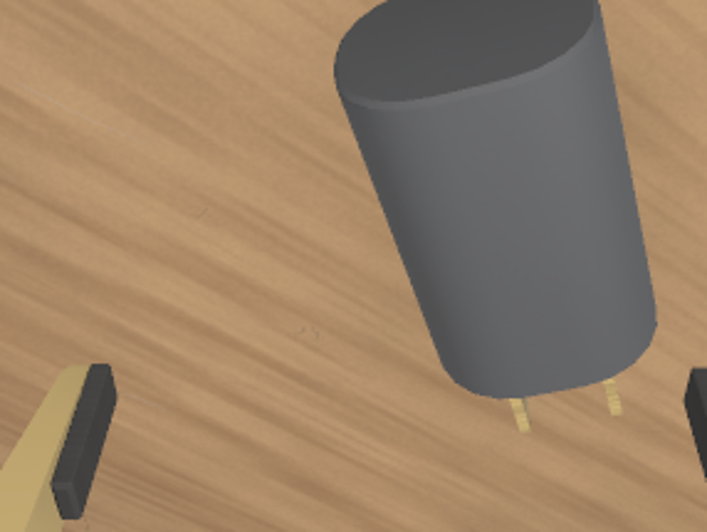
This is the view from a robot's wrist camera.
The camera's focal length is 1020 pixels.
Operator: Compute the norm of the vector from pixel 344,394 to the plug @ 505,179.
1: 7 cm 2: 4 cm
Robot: 1
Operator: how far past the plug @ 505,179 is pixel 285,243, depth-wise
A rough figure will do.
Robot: 4 cm
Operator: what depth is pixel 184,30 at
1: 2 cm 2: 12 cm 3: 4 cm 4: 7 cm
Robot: 2
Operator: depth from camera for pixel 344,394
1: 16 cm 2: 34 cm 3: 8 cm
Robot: 1
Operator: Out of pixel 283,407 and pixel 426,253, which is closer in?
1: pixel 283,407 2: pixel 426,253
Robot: 2
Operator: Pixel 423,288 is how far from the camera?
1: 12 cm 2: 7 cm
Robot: 1
